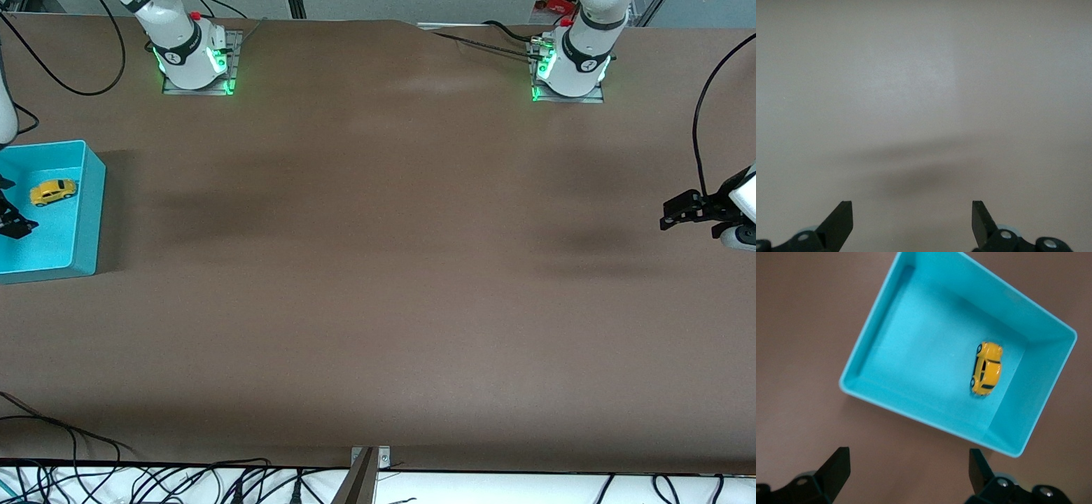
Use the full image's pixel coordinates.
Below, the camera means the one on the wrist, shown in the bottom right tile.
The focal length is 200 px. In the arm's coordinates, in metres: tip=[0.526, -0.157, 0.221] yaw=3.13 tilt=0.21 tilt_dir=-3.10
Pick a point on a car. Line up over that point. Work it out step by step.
Car: at (987, 369)
Where the gripper would land: (896, 410)
Gap right in the image ~ 0.176 m
Gap up in the image ~ 0.054 m
Image right, in the arm's axes = (cos(yaw), sin(yaw)) = (cos(3.13), sin(3.13)) = (-1.000, 0.012)
Image up, in the arm's axes = (-sin(yaw), cos(yaw)) = (-0.012, -1.000)
Move = gap right * image right + gap up * image up = 0.176 * (-1.000, 0.012) + 0.054 * (-0.012, -1.000) = (-0.177, -0.052) m
New position = tip + move = (0.526, -0.157) + (-0.177, -0.052) = (0.349, -0.209) m
Length of the move = sqrt((-0.177)**2 + (-0.052)**2) = 0.184 m
Lined up before the move (within 0.02 m)? 0.184 >= 0.02, so no
